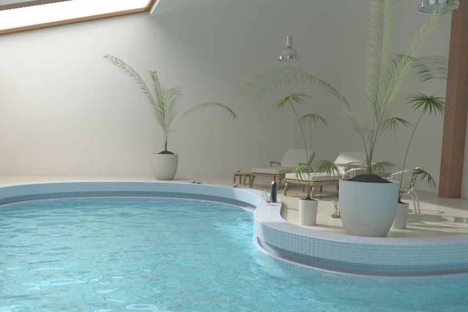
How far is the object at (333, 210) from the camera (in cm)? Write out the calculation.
Endpoints: (334, 200), (334, 218)
Actual size ≈ 25.2 cm
Size in the image = 218 - 200 = 18 px
Focal length ≈ 490 px
Distance = focal length · actual size / size in the image = 490 · 25.2 / 18 = 686.0 cm
